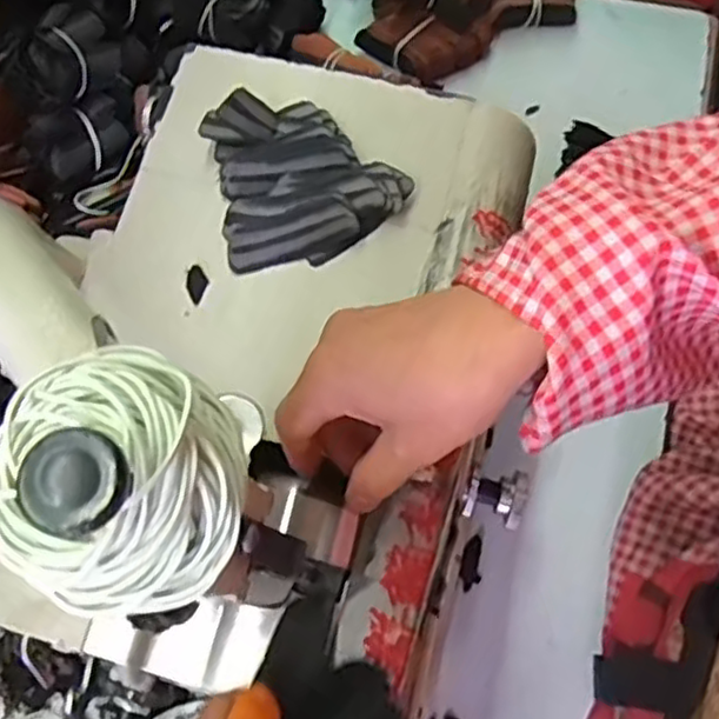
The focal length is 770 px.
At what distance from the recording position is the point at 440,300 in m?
0.314

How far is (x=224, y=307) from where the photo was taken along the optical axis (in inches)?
16.26

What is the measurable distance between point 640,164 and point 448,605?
306 mm

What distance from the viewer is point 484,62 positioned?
608 millimetres

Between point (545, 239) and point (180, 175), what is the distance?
234mm

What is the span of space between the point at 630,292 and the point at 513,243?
5.1cm

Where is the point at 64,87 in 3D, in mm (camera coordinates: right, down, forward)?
(-201, -185, 514)

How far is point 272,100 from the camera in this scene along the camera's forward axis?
43.3cm

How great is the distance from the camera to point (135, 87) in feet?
1.932

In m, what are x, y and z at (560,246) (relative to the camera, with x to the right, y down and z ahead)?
(0.073, -0.041, 0.283)

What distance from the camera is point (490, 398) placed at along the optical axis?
30.0cm

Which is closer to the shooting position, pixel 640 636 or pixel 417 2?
pixel 640 636

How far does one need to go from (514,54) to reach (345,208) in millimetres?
295

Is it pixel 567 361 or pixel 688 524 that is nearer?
pixel 567 361

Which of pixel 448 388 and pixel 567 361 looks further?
pixel 448 388

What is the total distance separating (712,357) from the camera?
1.152 ft

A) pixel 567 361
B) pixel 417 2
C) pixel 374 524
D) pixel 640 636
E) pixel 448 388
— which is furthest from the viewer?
pixel 417 2

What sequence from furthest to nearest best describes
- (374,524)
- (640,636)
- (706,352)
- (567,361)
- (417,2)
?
(417,2) → (640,636) → (374,524) → (706,352) → (567,361)

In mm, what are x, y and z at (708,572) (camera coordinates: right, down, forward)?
(178, 108, 407)

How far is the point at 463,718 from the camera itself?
487 millimetres

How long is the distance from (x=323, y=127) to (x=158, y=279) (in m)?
0.125

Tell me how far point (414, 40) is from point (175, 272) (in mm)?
297

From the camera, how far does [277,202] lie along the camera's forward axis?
1.364 ft
